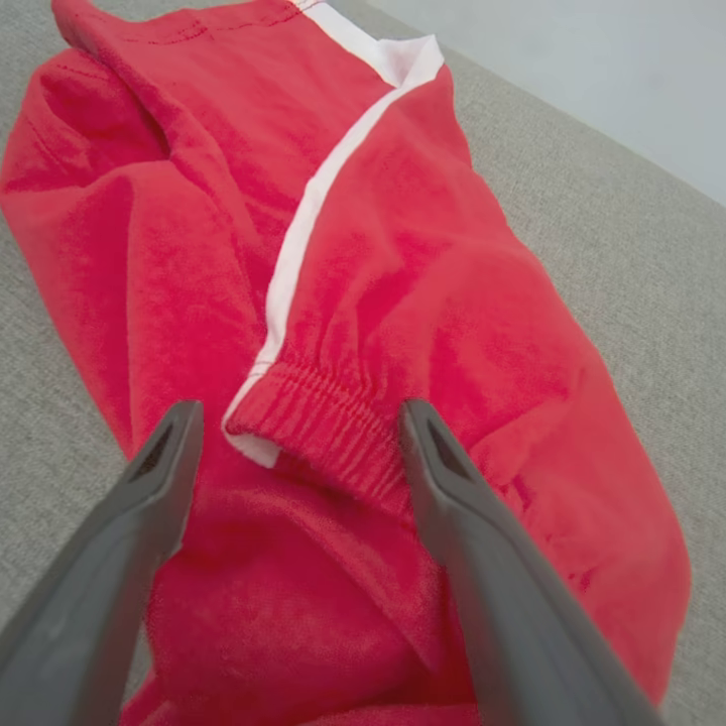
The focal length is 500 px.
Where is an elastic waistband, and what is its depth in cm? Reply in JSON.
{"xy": [327, 429], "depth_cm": 10.8}
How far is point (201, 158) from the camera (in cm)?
14.3
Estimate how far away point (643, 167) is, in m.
0.288
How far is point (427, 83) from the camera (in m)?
0.196
